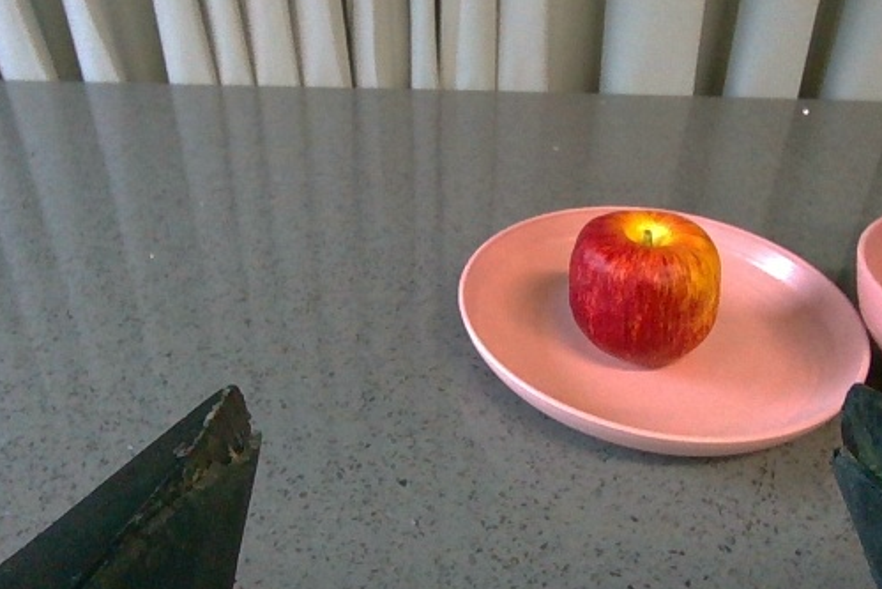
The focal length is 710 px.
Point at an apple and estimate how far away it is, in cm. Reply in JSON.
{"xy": [644, 267], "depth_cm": 30.2}
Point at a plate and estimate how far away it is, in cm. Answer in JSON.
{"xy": [782, 356], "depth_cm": 34.4}
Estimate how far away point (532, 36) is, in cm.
69.8
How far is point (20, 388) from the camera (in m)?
0.323
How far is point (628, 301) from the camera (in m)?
0.305
